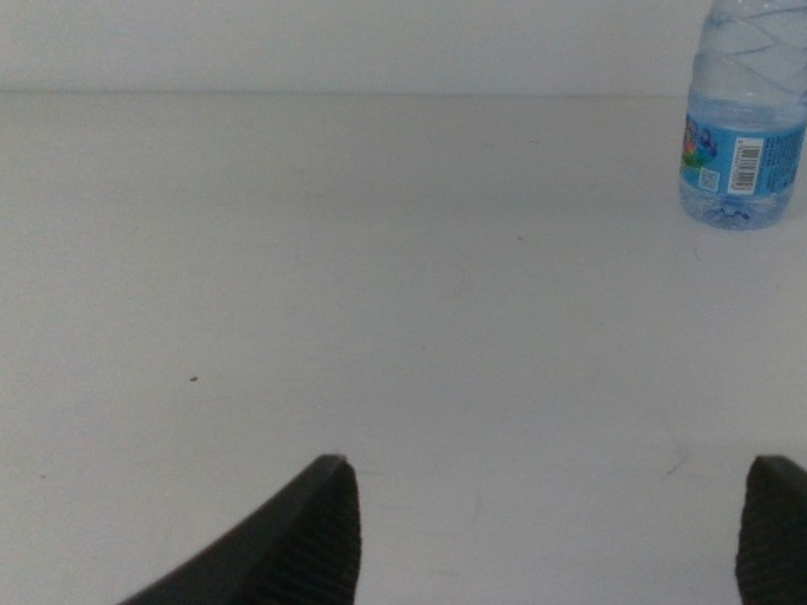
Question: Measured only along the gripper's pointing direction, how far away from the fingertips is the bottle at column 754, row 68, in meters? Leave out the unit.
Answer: 0.306

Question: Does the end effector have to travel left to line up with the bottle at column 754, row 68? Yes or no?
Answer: No.

